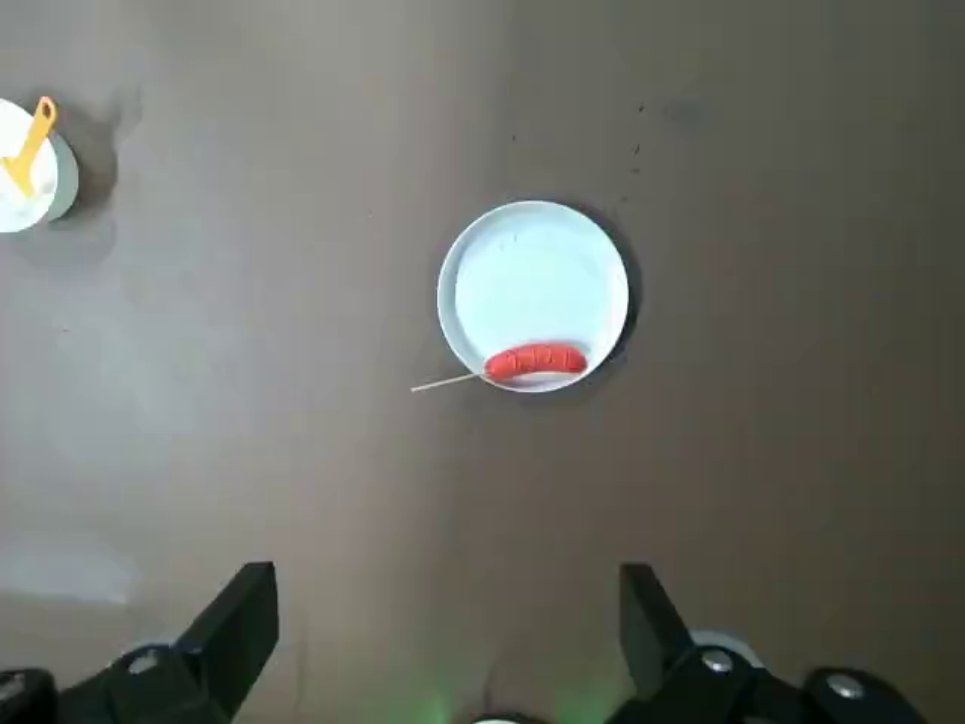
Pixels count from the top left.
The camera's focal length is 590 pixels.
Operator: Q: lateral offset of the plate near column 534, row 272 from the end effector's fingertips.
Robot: 2.2 inches right
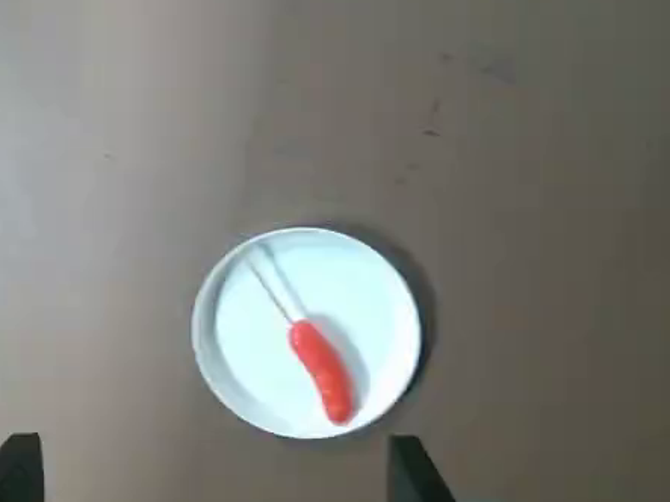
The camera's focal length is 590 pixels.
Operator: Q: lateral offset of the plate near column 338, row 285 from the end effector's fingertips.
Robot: 3.0 inches right
